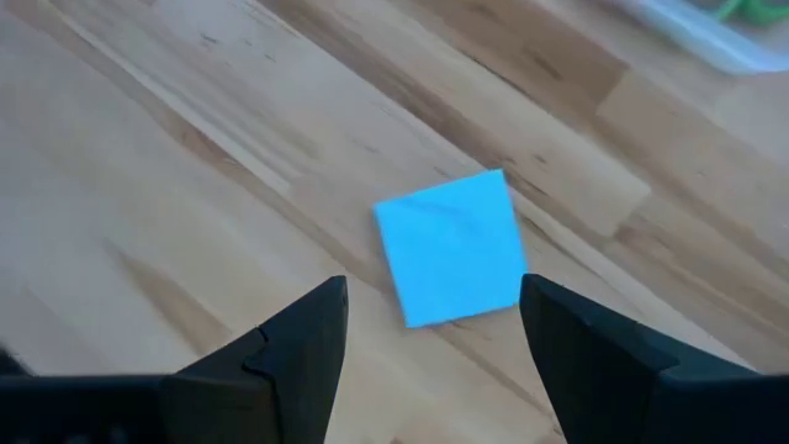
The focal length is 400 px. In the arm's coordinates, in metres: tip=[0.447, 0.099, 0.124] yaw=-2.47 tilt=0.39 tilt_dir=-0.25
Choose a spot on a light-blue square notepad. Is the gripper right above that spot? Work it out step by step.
Light-blue square notepad: pixel (448, 226)
Where the gripper would land: (471, 244)
Gap right in the picture: about -0.013 m
Gap up in the picture: about 0.010 m
Picture right, in the arm's axes = (cos(yaw), sin(yaw)) = (cos(-2.47), sin(-2.47)) = (-0.783, -0.622)
Picture up, in the arm's axes = (-sin(yaw), cos(yaw)) = (0.622, -0.783)
Move = gap right * picture right + gap up * picture up = -0.013 * (-0.783, -0.622) + 0.010 * (0.622, -0.783) = (0.016, 0.000) m
New position = tip + move = (0.447, 0.099) + (0.016, 0.000) = (0.463, 0.099) m
Distance to move = sqrt(0.016^2 + 0.000^2) = 0.016 m
Lined up (within 0.02 m)? 0.016 < 0.02, so yes
